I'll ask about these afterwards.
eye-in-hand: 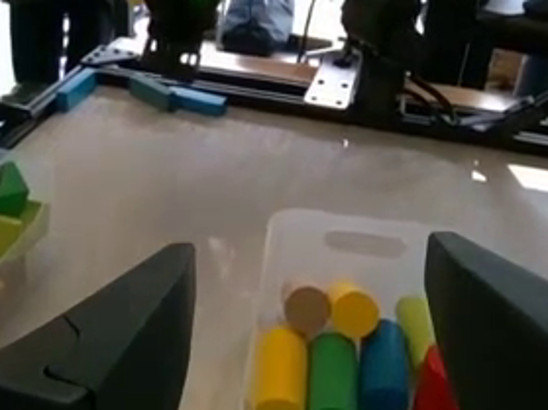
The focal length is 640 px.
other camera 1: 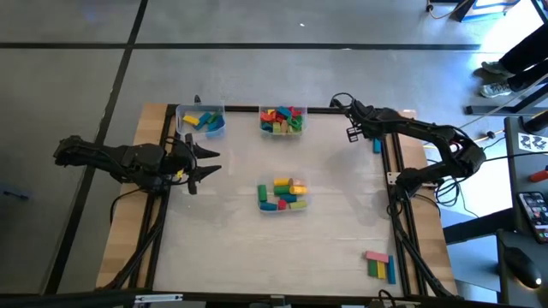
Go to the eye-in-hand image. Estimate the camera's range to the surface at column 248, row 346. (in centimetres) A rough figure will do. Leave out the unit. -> 45
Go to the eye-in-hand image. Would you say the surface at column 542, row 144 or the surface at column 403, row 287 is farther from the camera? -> surface at column 542, row 144
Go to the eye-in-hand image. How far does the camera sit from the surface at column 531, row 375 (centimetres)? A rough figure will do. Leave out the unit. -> 8
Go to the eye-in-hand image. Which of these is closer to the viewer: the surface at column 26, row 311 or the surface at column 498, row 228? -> surface at column 26, row 311
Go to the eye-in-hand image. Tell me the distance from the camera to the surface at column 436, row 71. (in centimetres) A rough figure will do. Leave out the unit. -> 105
